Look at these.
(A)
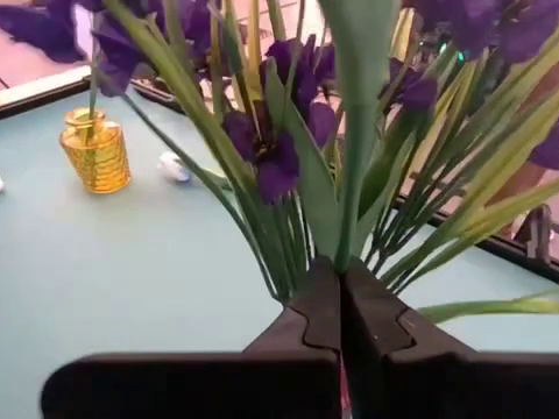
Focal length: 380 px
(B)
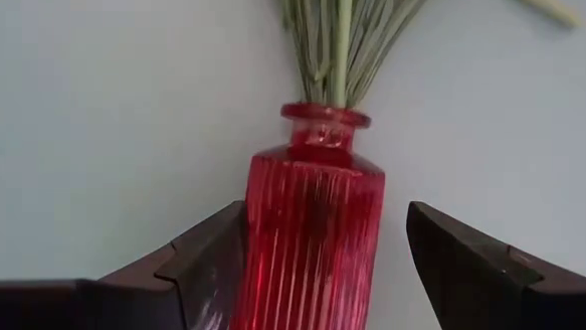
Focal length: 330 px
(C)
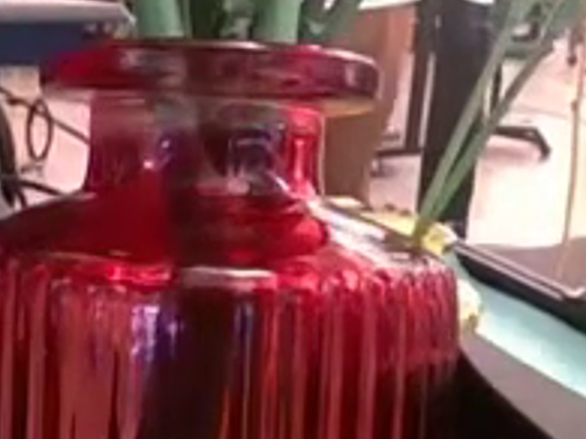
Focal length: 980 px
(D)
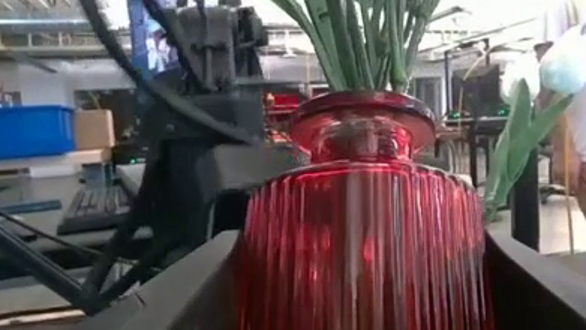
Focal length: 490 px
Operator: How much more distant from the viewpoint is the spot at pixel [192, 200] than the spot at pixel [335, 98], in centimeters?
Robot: Approximately 15.2 centimetres.
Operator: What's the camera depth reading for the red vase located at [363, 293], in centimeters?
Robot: Roughly 8.2 centimetres.
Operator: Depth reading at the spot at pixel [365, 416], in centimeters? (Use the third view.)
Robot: That's 8.8 centimetres.
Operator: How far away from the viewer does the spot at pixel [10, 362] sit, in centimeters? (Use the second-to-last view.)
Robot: I'd say 8.6 centimetres.
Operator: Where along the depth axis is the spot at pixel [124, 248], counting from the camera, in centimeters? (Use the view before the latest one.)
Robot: That's 8.8 centimetres.
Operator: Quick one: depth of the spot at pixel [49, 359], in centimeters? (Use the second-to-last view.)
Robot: Close to 8.4 centimetres.
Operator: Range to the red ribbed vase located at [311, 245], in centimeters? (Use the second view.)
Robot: I'd estimate 9.7 centimetres.
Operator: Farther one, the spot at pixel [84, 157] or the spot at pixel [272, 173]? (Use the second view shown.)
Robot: The spot at pixel [84, 157], I'd say.
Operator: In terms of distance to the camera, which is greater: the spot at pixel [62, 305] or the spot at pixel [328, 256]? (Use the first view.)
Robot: I'd go with the spot at pixel [62, 305].
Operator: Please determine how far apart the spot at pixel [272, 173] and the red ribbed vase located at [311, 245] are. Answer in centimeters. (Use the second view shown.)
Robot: About 2.4 centimetres, straight-line.
